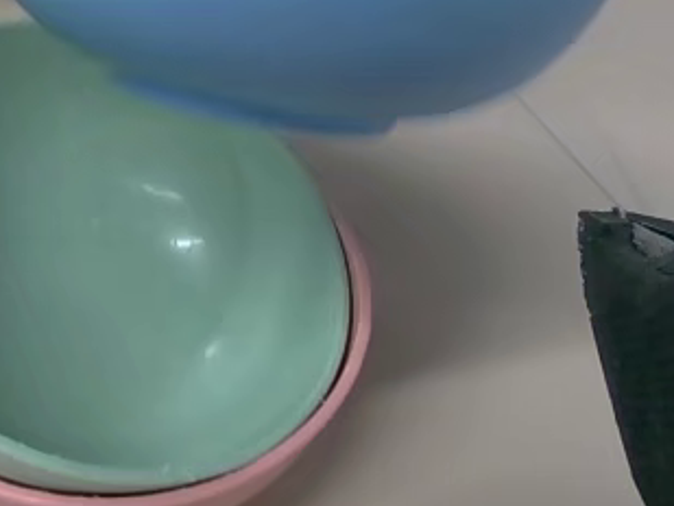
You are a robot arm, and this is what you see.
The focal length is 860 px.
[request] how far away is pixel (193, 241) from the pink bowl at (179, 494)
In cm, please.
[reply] ~10.3 cm
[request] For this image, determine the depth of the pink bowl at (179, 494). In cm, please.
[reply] ~17.6 cm
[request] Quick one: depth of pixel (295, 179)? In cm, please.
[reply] ~24.6 cm
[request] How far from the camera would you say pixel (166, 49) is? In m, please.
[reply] ~0.130 m
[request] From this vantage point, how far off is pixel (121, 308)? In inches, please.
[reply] ~10.0 in
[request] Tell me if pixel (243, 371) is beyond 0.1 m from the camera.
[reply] yes
